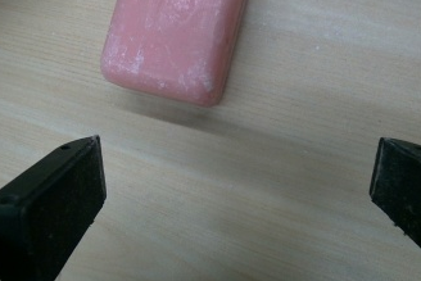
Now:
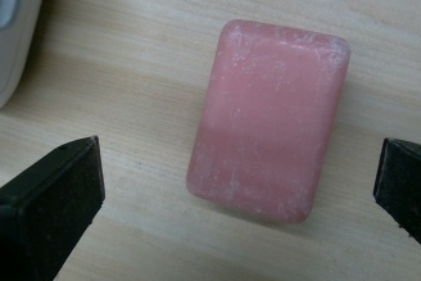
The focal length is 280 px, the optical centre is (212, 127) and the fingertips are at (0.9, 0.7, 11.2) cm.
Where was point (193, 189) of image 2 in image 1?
[104, 68]
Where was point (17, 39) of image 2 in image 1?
out of view
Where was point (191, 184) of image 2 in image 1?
[103, 63]
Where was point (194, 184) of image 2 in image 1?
[105, 63]
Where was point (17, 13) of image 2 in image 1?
out of view
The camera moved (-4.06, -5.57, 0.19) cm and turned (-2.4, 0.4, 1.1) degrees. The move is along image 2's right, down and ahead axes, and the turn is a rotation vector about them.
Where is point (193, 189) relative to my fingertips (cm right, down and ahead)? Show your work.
Match in image 1: (104, 68)
Lens distortion: small
Without the rotation = (104, 68) rotated by (2.4, -0.4, -1.1) degrees = (99, 58)
Shift in y = 58 - 189 = -131 px
Pixels from centre = 58 - 127 = -69 px
Depth = (focal length × move down - pixels from centre × move ahead) / shift = (280 × (-5.57) - (-69) × 0.19) / (-131) = (-1559.6 - (-13.11)) / (-131) = -1546.49 / (-131) = 11.8 cm
Right of the camera = (x - centre x) × depth / focal length = (193 - 212) × 11.8 / 280 = -0.8 cm
Down from the camera = (y - centre y) × depth / focal length = (189 - 127) × 11.8 / 280 = 2.6 cm
Offset = (right, down, depth) - fingertips = (-0.8, 2.6, 11.8) - (0.9, 0.7, 11.2) = (-1.7, 1.9, 0.6) cm
Is that point where the fingertips would close? no
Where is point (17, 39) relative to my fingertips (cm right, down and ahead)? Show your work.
Match in image 1: out of view, so can't triangulate
Estimated depth ≈ 13.1 cm
Right of the camera = (x - centre x) × depth / focal length = (17 - 212) × 13.1 / 280 = -9.1 cm
Down from the camera = (y - centre y) × depth / focal length = (39 - 127) × 13.1 / 280 = -4.1 cm
Offset = (right, down, depth) - fingertips = (-9.1, -4.1, 13.1) - (0.9, 0.7, 11.2) = (-10.0, -4.8, 1.9) cm
Is that point where the fingertips would close? no
